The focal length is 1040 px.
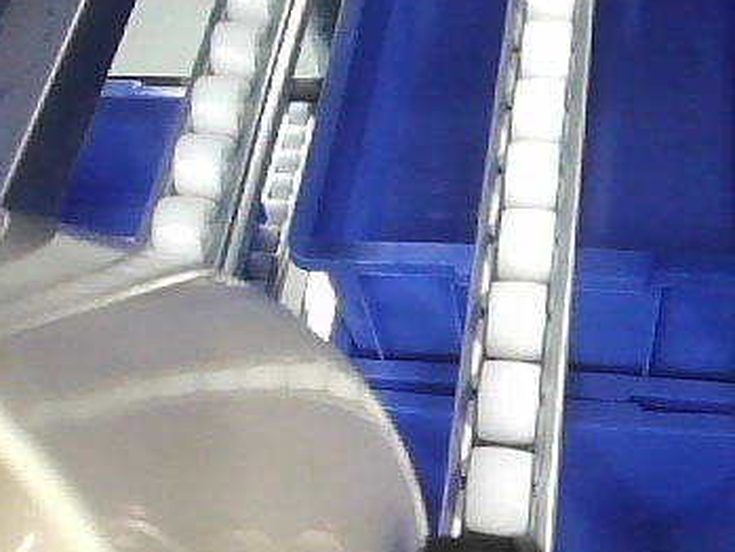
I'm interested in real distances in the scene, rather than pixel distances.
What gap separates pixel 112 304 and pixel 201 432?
1.6cm

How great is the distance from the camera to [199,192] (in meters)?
0.469

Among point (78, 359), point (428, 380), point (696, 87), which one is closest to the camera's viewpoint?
point (78, 359)

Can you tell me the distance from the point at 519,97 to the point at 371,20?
1.393ft

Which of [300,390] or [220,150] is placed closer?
[300,390]

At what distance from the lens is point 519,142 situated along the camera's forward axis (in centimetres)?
45.8

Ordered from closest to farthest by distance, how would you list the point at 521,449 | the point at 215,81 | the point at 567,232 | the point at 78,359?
the point at 78,359, the point at 521,449, the point at 567,232, the point at 215,81

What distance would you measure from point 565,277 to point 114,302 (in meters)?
0.345

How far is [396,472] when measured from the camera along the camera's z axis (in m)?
0.119

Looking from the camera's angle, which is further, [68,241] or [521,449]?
[521,449]

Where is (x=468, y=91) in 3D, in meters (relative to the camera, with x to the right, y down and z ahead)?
(0.089, -0.162, 0.931)

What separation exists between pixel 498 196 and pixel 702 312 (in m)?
0.312

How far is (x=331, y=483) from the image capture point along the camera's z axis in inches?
3.92

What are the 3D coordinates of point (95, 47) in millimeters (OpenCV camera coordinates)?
(-127, -107, 496)

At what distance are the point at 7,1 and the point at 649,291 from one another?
423mm

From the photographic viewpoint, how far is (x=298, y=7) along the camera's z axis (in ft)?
1.823

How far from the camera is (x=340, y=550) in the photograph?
0.095 meters

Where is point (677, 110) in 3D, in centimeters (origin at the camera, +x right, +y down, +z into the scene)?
(27.0, -14.4, 92.5)

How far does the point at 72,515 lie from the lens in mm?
64

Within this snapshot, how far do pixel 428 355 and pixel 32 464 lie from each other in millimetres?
727

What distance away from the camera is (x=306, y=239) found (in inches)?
28.12

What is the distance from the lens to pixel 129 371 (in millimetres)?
80

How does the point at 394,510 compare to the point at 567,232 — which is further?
the point at 567,232
